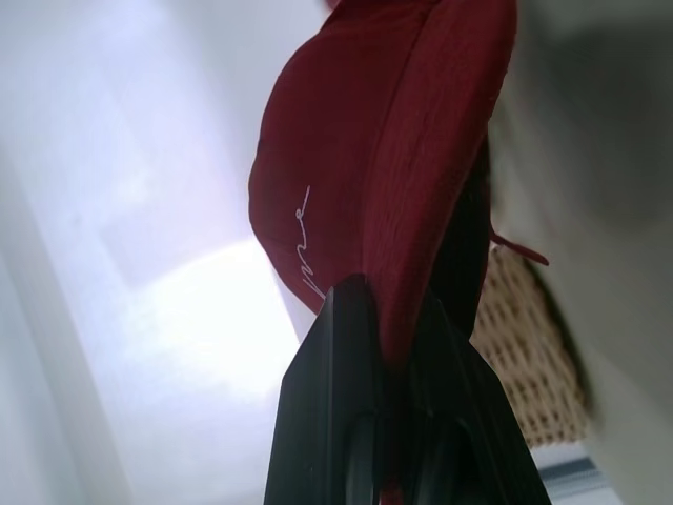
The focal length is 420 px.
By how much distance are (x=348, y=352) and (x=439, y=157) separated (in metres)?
0.034

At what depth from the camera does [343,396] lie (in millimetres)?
61

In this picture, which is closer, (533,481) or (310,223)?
(533,481)

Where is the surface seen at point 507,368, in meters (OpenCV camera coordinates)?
(0.153, 0.103, 0.370)

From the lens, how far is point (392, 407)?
0.066 m

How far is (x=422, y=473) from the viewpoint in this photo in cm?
6.3

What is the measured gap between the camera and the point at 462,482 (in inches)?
2.38

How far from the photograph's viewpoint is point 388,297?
0.228 ft

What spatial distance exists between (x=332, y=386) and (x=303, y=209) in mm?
109

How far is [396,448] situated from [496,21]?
0.232ft

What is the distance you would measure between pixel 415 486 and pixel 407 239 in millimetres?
39

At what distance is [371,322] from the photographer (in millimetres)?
71

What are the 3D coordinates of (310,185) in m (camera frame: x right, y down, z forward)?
(-0.010, -0.026, 0.159)

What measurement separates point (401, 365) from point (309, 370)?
0.049ft

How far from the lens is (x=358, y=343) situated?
0.067m

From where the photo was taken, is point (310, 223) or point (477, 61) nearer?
point (477, 61)

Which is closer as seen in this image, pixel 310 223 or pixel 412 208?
pixel 412 208

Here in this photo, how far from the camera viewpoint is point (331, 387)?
6.2 centimetres

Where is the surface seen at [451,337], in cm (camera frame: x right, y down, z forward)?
(1.9, 1.4, 6.8)

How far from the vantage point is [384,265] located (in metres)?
0.075
